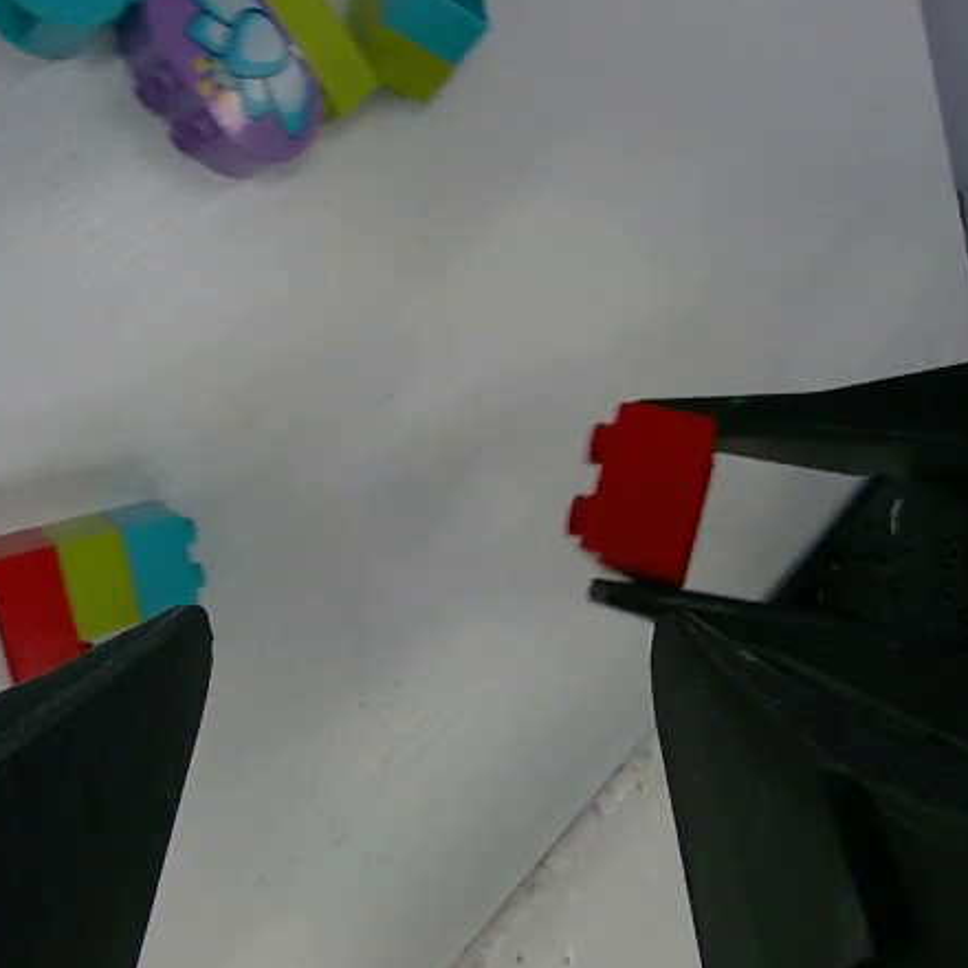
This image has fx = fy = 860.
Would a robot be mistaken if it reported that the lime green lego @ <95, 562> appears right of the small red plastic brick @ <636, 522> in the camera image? Yes
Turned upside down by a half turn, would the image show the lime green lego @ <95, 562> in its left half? No
